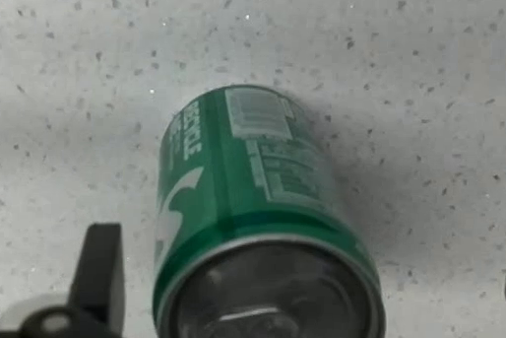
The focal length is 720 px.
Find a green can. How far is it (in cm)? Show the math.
Location: (258, 197)
Opposite edges: (155, 245), (365, 245)
Apparent span = 365 - 155 = 210 px
Actual span ~ 5.1 cm
Distance = focal length * actual span / apparent span = 720 * 5.1 / 210 = 17.5 cm
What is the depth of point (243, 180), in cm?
18.3
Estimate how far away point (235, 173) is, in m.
0.187
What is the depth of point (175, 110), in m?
0.258
